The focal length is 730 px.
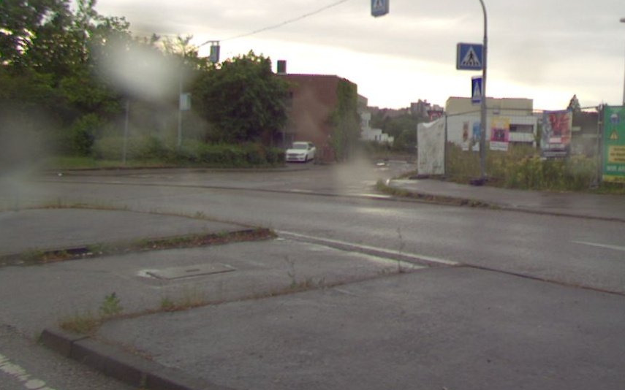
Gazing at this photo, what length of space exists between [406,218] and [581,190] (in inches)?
212

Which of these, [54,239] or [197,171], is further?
[197,171]

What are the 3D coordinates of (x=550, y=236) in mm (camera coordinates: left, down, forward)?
(-3398, 603, 10121)

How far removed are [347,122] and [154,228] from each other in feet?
187

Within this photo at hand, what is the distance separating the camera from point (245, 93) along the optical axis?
42498 mm

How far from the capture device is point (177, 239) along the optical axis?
10.5m

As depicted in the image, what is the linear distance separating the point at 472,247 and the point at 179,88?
36.3 meters

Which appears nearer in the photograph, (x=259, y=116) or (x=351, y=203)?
(x=351, y=203)

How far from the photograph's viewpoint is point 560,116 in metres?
16.7

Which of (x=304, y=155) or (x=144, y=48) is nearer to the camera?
(x=144, y=48)

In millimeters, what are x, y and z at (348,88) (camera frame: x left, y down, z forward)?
(-3472, -9849, 69230)

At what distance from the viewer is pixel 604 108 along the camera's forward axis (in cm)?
1583

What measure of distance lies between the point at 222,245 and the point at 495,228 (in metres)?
4.12

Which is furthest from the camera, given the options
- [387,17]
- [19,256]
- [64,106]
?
[64,106]

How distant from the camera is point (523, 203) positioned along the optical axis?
14.2m

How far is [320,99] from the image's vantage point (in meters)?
64.1

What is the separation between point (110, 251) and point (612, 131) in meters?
11.1

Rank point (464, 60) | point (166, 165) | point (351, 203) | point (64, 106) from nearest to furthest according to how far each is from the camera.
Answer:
1. point (351, 203)
2. point (464, 60)
3. point (166, 165)
4. point (64, 106)

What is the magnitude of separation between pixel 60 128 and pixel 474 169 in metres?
31.6

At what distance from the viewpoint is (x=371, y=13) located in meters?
24.2

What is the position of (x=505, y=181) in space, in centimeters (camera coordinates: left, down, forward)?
(-495, -31, 1823)

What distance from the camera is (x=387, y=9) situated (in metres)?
23.8

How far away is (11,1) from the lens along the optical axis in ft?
140
